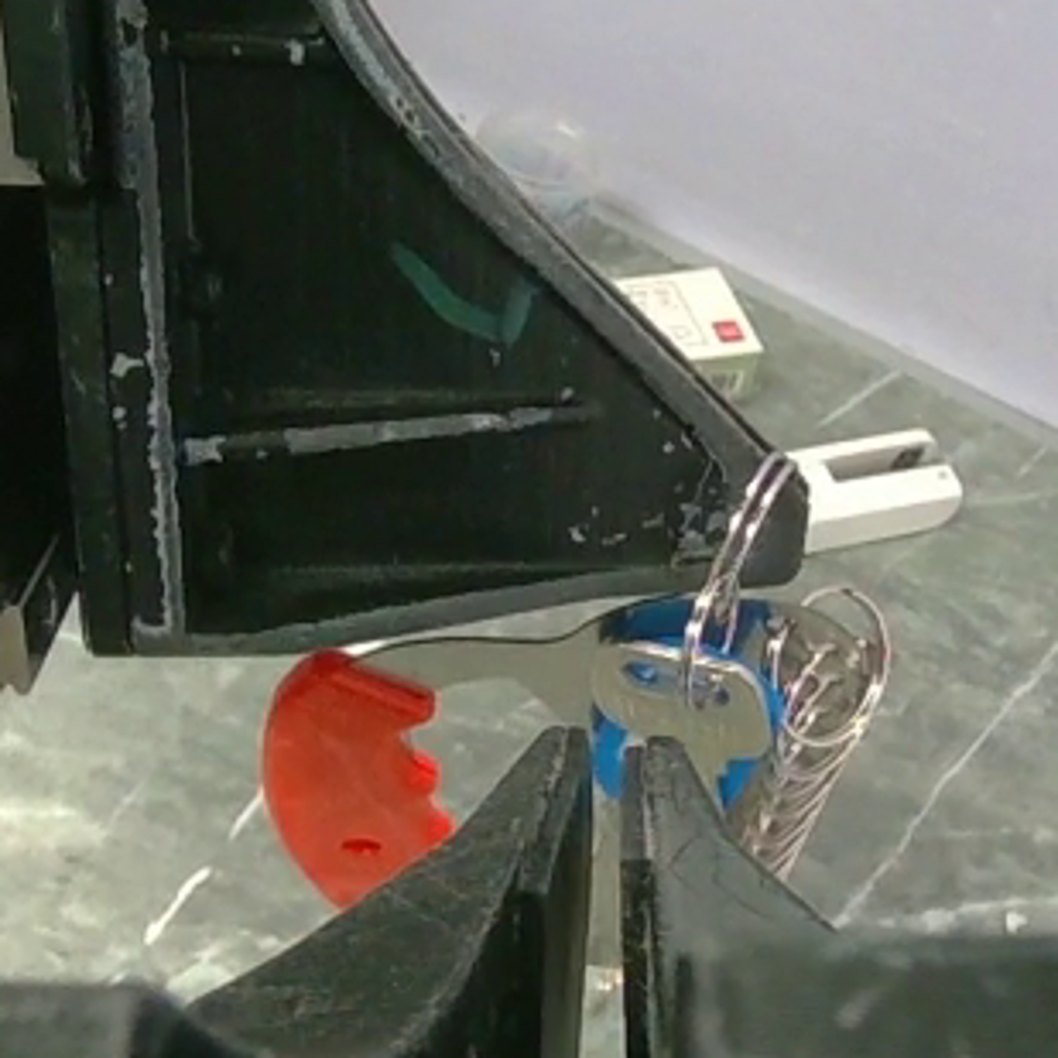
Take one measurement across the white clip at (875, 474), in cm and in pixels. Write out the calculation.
Actual size ≈ 4.4 cm
Opposite edges: (869, 440), (887, 538)
Size in the image = √((887 - 869)² + (538 - 440)²) = 100 px
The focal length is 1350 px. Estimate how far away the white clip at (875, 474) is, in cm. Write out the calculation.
Depth = focal length × actual size / size in the image = 1350 × 4.4 / 100 = 59.4 cm
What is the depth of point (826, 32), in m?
0.601
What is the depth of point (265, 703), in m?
0.482
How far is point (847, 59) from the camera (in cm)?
60.6
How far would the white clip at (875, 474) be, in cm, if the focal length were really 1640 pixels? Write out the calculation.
Depth = focal length × actual size / size in the image = 1640 × 4.4 / 100 = 72.2 cm
